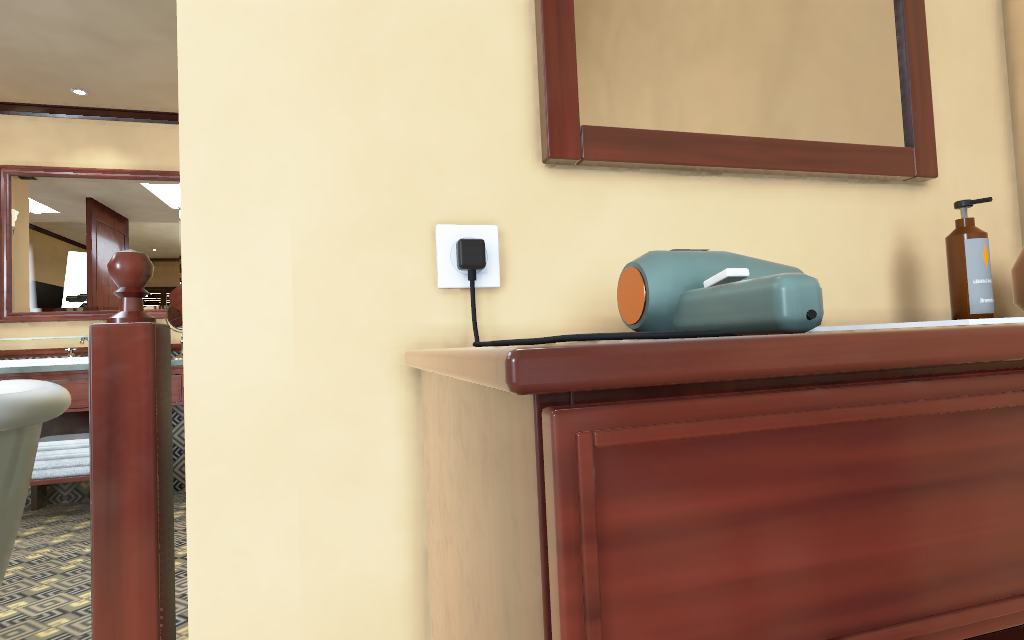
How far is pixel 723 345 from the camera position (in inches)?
10.05

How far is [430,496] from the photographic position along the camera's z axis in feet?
2.119

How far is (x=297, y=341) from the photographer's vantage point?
68.3cm

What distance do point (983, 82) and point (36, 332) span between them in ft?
14.062

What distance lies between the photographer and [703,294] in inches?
17.09

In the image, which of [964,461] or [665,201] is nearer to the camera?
[964,461]

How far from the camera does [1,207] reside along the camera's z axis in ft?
10.550

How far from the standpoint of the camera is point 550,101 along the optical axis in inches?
29.87

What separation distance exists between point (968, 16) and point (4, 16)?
3.454 metres

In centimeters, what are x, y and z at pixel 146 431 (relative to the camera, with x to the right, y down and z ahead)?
(-40.7, 12.4, 62.4)

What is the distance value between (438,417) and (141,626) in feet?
1.347

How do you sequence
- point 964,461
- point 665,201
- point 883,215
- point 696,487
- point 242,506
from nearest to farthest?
point 696,487 < point 964,461 < point 242,506 < point 665,201 < point 883,215

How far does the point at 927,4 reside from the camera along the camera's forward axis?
100.0 centimetres

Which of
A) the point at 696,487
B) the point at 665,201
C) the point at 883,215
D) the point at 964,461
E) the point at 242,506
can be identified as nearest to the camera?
the point at 696,487

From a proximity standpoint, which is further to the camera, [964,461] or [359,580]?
[359,580]

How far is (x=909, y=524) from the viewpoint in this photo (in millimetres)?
293

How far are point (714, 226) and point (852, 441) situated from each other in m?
0.619

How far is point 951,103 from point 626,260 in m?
0.717

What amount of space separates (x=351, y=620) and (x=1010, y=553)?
2.120ft

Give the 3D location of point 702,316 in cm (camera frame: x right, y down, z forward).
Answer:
(14.7, -0.3, 43.2)

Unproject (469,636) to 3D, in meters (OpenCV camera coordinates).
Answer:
(-0.033, 0.247, 0.436)

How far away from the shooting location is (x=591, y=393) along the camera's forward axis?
10.54 inches

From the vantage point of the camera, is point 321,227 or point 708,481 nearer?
point 708,481
